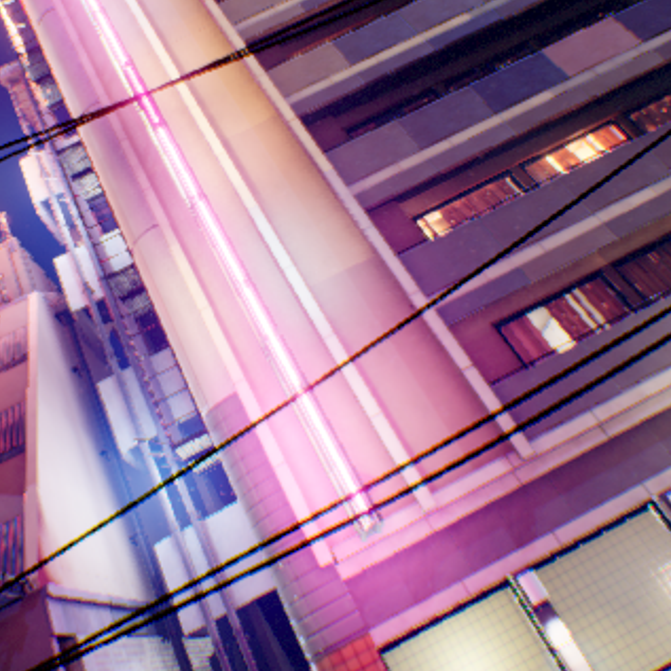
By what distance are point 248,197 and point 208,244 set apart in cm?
152

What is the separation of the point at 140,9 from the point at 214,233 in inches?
356

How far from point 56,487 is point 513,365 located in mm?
10058

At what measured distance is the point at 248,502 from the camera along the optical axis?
1358 cm

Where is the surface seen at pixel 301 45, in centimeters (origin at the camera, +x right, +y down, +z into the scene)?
(-95, -853, 1884)

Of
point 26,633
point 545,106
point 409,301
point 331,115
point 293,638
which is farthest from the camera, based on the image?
point 293,638

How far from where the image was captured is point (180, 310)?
14.7m

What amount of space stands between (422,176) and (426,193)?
56.6 inches

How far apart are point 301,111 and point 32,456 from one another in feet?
33.3

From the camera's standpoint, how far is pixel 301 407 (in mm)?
12139

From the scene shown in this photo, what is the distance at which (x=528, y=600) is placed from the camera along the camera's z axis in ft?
42.2

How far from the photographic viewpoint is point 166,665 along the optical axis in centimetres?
1800

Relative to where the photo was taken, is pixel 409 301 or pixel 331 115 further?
pixel 331 115

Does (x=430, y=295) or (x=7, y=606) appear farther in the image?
(x=430, y=295)

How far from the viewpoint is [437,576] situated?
1293cm

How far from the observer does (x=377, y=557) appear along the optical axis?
12.9 metres

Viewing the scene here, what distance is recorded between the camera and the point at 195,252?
15126mm

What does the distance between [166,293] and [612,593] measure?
13.5m

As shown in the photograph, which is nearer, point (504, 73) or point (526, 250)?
point (526, 250)

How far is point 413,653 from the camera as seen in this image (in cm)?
1949

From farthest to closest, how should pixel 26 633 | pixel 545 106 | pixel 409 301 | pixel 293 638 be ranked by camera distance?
pixel 293 638, pixel 545 106, pixel 409 301, pixel 26 633

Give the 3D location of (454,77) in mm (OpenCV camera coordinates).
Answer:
(3190, -7119, 18383)

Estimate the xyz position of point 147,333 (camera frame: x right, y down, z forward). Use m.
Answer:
(-6.75, -0.14, 23.76)
